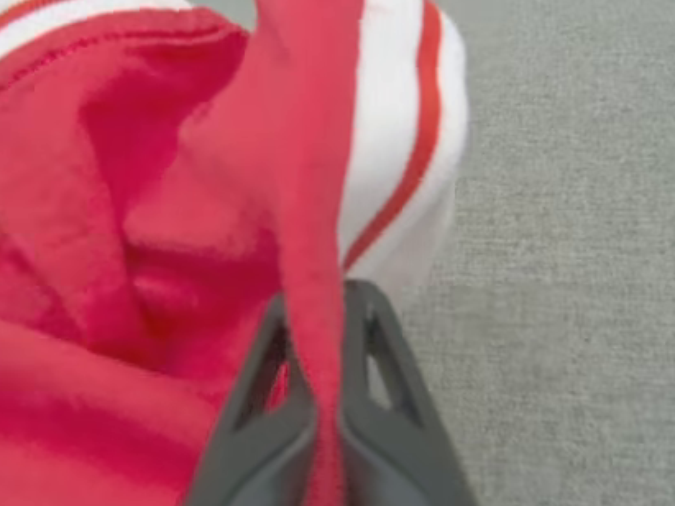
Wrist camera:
From where the picture was taken, the spot at [596, 280] is about 205 millimetres away.
From where the picture was taken, the spot at [46, 271] is about 150 millimetres away.
From where the picture was taken, the spot at [639, 243] is about 213 millimetres away.
